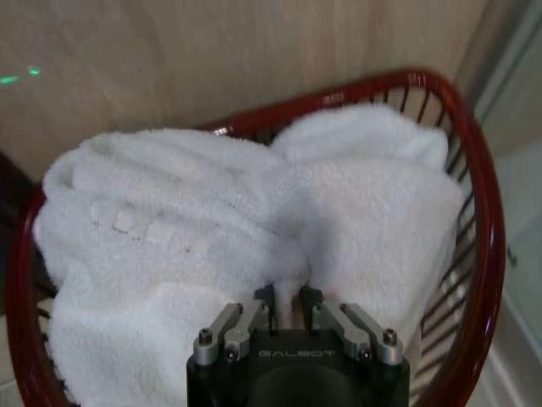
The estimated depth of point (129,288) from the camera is 0.20 metres.
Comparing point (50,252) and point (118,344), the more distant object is point (50,252).
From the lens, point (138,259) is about 0.20 metres away.
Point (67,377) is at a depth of 0.20 metres.
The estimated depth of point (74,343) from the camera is 0.20 metres.
